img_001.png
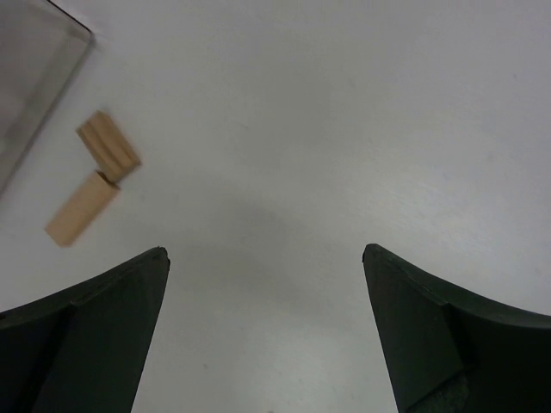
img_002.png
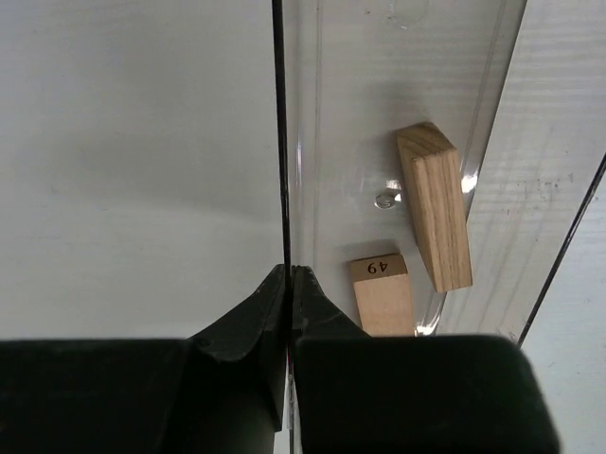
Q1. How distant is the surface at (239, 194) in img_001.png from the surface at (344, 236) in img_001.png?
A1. 97 mm

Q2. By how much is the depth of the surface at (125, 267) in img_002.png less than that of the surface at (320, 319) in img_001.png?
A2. 101 mm

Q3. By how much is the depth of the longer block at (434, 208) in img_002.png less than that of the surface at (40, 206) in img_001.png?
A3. 199 mm

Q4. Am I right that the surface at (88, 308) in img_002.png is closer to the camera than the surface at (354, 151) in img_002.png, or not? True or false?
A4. false

